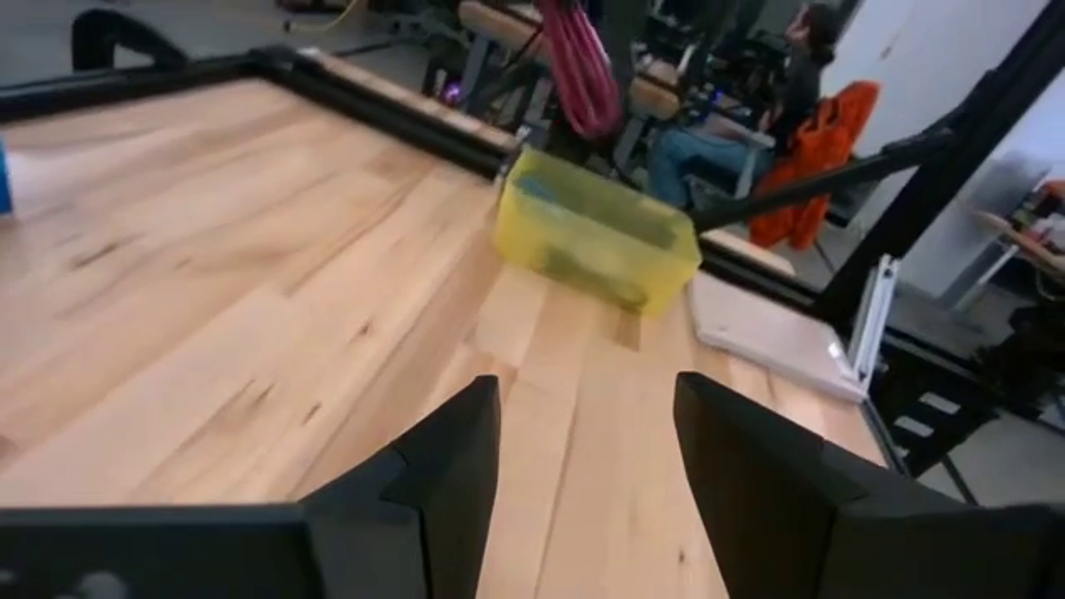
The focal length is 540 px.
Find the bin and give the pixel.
(x=598, y=238)

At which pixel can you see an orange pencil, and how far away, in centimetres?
I don't see an orange pencil.

